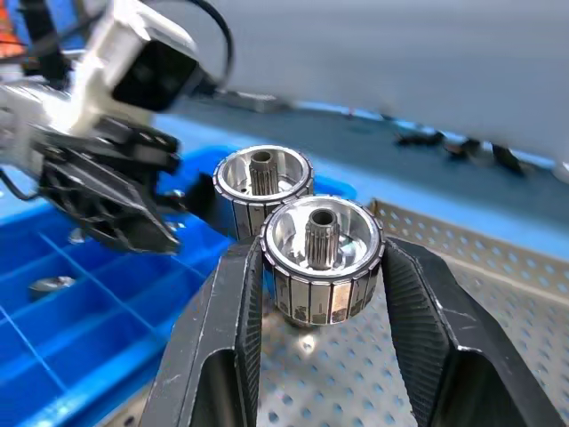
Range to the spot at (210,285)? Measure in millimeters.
72

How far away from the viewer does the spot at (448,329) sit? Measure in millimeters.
61

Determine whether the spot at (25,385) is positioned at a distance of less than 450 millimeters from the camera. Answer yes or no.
yes

